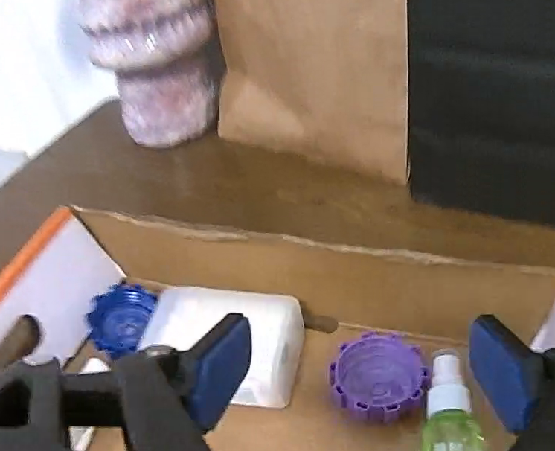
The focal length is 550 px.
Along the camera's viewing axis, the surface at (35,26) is 73 centimeters out.
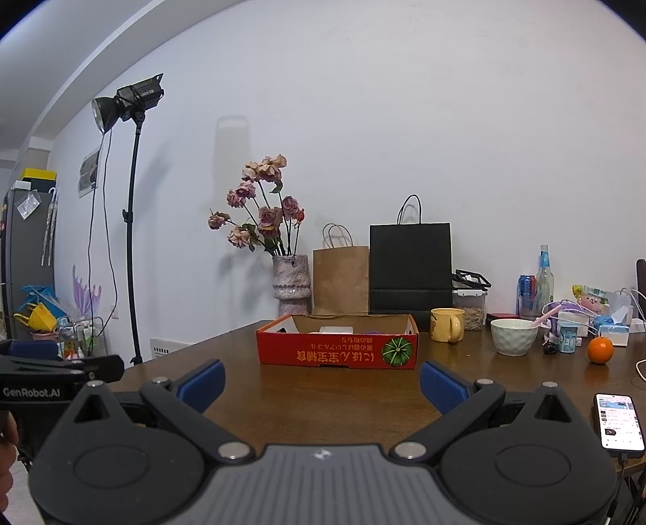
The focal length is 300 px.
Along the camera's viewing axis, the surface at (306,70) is 103 centimeters out.
